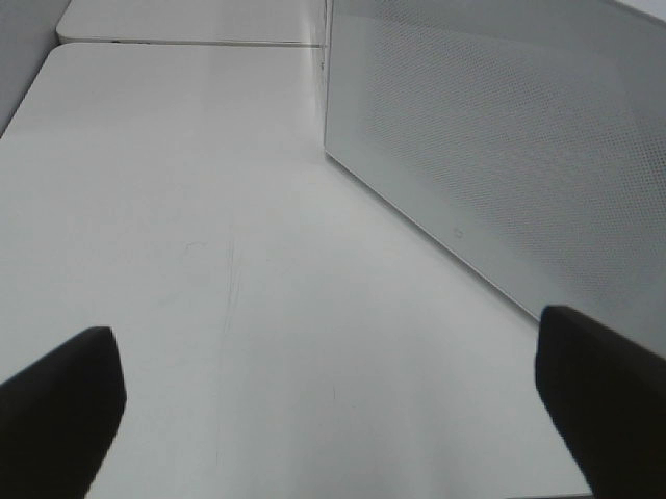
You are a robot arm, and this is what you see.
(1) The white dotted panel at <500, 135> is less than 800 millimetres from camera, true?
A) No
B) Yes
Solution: B
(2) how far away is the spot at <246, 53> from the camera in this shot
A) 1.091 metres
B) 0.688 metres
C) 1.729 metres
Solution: B
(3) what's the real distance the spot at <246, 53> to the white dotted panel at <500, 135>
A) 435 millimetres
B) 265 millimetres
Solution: A
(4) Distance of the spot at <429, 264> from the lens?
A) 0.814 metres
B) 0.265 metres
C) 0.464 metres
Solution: C
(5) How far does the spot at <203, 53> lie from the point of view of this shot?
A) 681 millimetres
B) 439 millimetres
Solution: A
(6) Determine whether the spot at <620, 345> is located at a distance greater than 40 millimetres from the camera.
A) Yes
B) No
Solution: A
